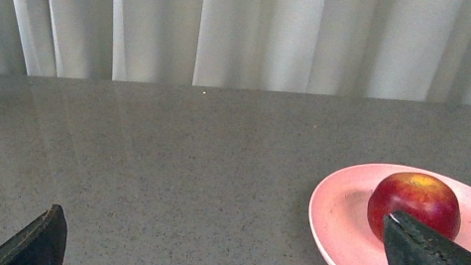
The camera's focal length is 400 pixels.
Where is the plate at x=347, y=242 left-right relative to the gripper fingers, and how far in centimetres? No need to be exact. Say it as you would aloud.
sixteen centimetres to the right
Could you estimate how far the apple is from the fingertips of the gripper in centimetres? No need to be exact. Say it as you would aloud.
thirty-four centimetres
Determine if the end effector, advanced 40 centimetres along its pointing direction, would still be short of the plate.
no
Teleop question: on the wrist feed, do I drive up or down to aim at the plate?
down
